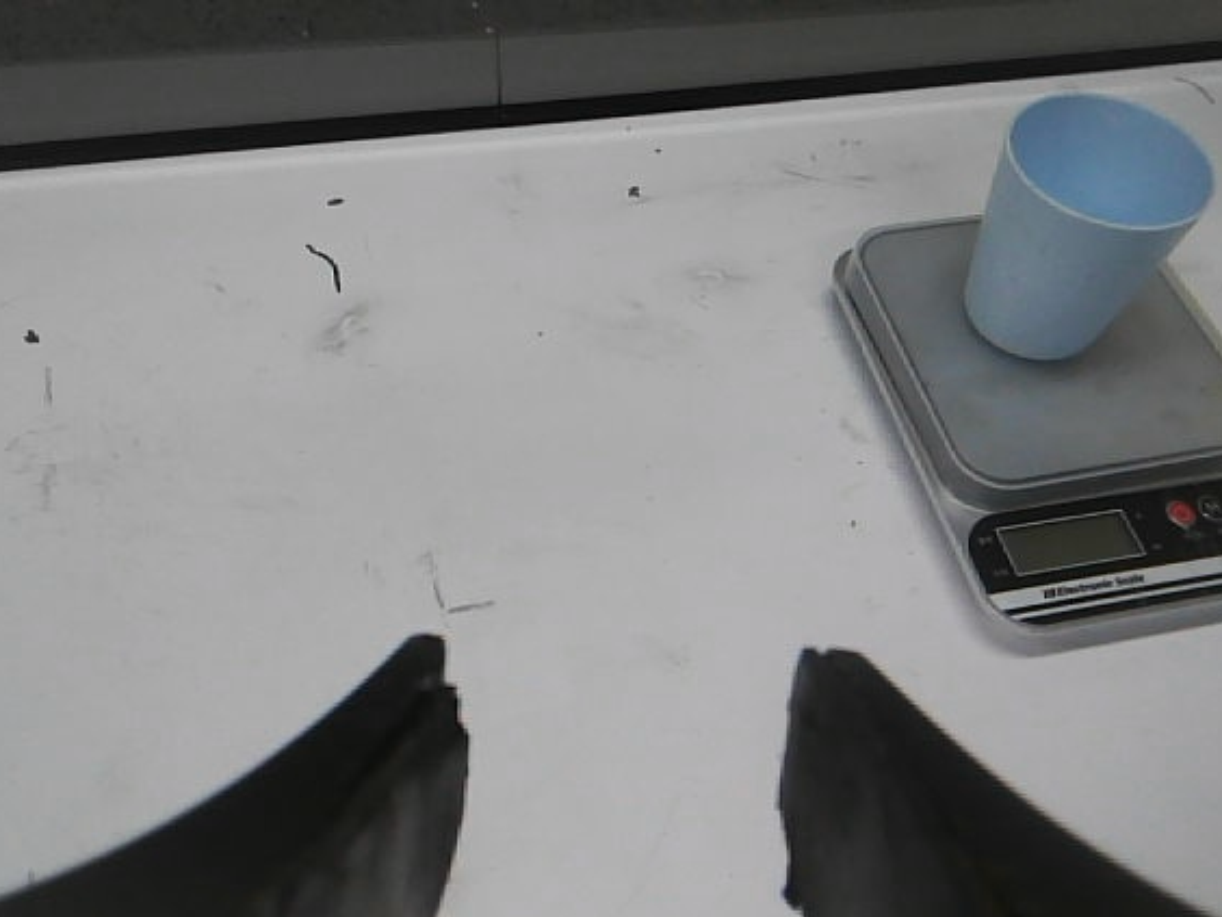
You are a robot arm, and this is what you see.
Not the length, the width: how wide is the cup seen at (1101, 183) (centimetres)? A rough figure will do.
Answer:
7 centimetres
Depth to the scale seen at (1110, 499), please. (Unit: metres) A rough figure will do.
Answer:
0.42 metres
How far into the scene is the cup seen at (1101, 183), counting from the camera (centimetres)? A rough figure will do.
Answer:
42 centimetres
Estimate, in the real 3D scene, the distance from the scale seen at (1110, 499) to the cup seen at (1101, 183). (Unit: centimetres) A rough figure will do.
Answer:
12 centimetres
